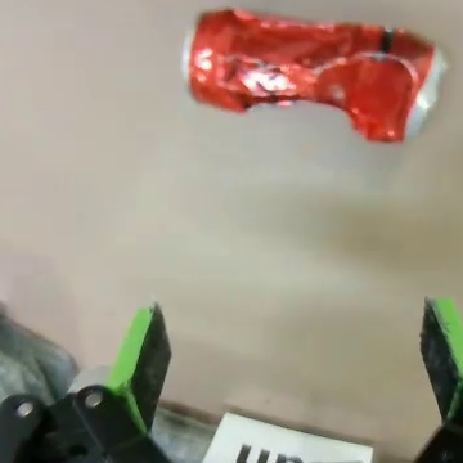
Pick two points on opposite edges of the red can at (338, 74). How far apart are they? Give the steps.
True span ≈ 12.4 cm
Edge pixels: (187, 42), (436, 95)
Span in pixels = sqrt((436 - 187)^2 + (95 - 42)^2) = 255 px
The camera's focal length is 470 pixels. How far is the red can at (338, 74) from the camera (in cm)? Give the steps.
Distance = focal length * true span / span in pixels = 470 * 12.4 / 255 = 22.9 cm
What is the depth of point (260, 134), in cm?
27.5
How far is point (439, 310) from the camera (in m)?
0.123
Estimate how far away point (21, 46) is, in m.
0.303
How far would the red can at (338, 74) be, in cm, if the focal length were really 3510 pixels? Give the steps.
Distance = focal length * true span / span in pixels = 3510 * 12.4 / 255 = 170.7 cm
